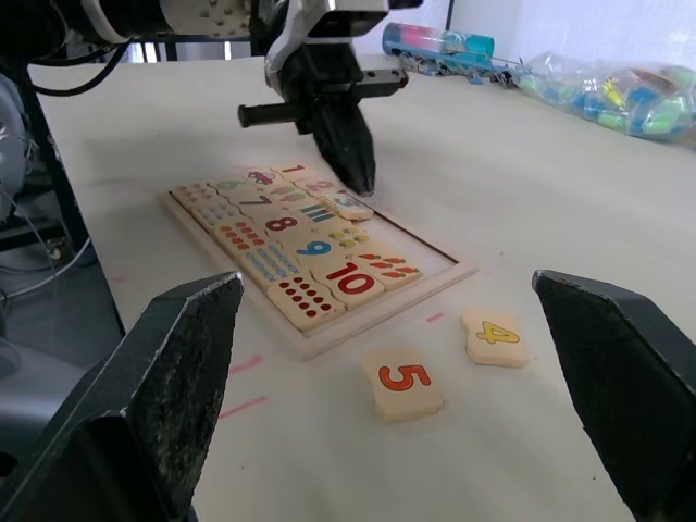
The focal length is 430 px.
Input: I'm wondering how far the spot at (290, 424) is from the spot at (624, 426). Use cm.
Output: 12.2
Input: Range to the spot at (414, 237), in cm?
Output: 28.5
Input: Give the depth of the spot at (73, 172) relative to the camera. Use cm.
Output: 34.4
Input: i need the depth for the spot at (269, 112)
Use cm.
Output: 28.9
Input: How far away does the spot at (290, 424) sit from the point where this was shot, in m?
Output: 0.165
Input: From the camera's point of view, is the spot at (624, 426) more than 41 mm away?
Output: Yep
